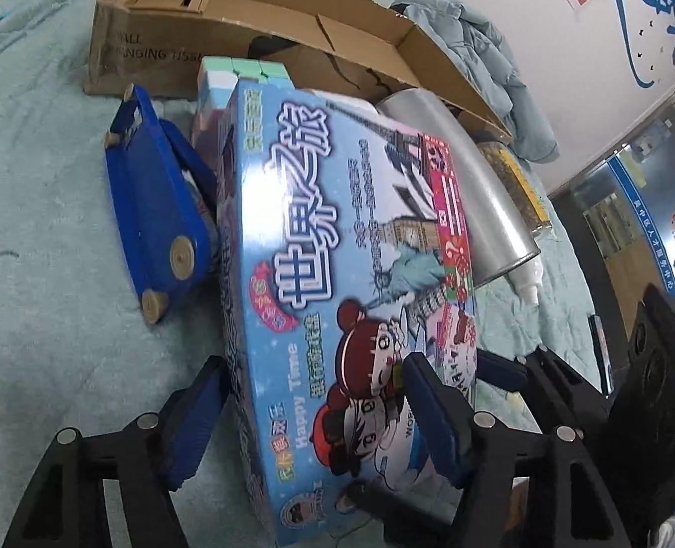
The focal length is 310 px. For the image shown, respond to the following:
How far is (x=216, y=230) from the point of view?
4.58 inches

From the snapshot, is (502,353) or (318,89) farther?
(502,353)

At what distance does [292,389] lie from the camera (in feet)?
0.327

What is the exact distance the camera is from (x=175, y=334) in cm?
12.6

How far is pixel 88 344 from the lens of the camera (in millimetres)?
102

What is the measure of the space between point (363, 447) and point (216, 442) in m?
0.066

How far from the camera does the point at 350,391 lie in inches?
4.36

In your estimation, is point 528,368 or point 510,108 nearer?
point 528,368

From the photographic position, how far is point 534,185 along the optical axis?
22.78 inches

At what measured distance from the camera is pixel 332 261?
0.113 metres

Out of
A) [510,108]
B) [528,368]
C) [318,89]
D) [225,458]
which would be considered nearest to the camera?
[225,458]

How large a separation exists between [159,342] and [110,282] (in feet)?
0.130

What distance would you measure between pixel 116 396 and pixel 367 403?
0.355 ft

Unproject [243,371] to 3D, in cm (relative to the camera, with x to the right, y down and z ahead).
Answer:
(-3.2, 3.3, 9.7)

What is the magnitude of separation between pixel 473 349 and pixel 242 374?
11.4 centimetres

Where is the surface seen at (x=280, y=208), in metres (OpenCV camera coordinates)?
(-0.020, -0.023, 0.106)

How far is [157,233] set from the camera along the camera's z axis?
11.3 cm

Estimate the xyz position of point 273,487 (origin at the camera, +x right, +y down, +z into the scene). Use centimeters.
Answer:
(-2.2, 7.7, 8.9)

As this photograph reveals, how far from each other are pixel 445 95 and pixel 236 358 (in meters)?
0.471

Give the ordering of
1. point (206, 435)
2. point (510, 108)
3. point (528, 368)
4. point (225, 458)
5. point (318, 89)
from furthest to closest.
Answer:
point (510, 108) → point (318, 89) → point (528, 368) → point (225, 458) → point (206, 435)

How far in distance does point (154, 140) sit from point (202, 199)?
0.124 ft

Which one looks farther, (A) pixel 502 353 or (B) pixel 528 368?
(A) pixel 502 353

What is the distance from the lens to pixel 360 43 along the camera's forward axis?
396 mm
